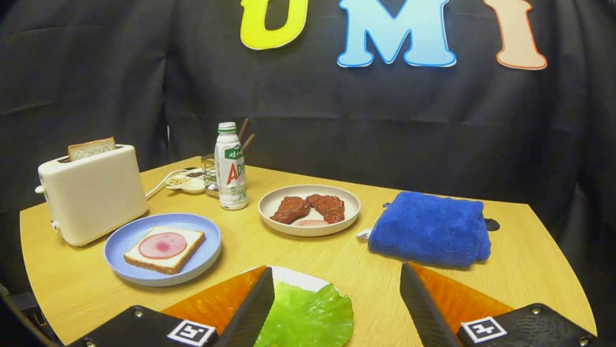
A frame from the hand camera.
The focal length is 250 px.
The camera is separated from the folded blue towel at [429, 228] by 32.3 cm.
The bottle at [230, 167] lies at a distance from the white tray at [301, 279] of about 31.0 cm.
The real-world distance between the folded blue towel at [429, 228] and pixel [277, 87] is approximately 66.8 cm.
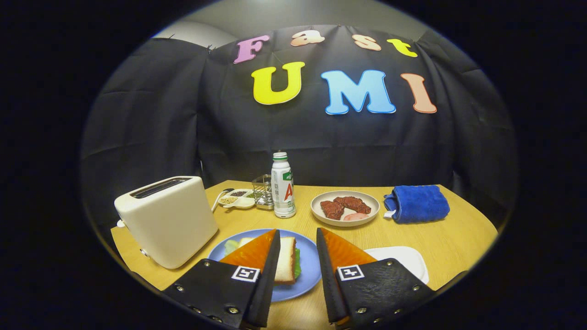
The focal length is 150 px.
The camera is separated from pixel [201, 189] by 26.1 cm.
The blue plate at [308, 270] lies at a distance from the white bottle at [283, 185] of about 25.3 cm.
The real-world distance between the folded blue towel at [417, 203] and the bread slice at [285, 260] is approximately 33.6 cm.
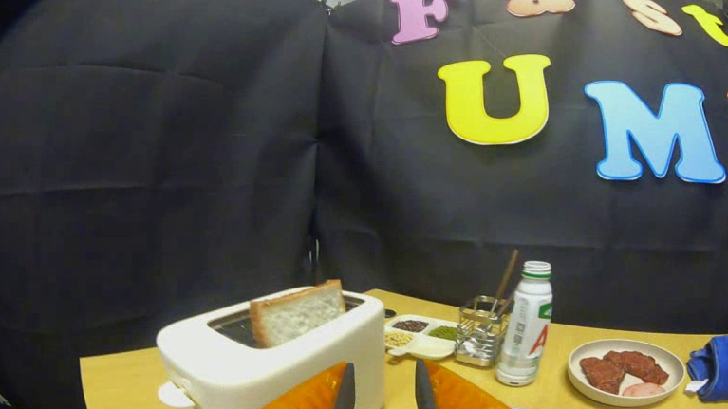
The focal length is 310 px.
The camera is separated from pixel [185, 219] by 68.4 cm.
The white bottle at [523, 325] lies at a distance from the white toaster at [261, 362] of about 32.1 cm.
The real-world distance between pixel [136, 290] and pixel [167, 129] is approximately 46.5 cm.
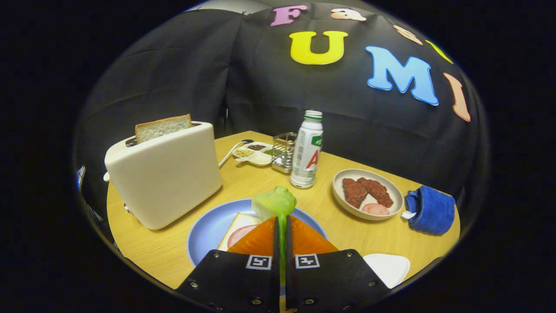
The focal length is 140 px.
The camera is separated from pixel [174, 139] by 15.6 cm.
The cream toaster at [167, 174] lies at a distance from pixel [176, 98] of about 69.0 cm.
The real-world distance between the seasoning dish at [253, 154] and the blue plate at [208, 226] is approximately 31.8 cm.
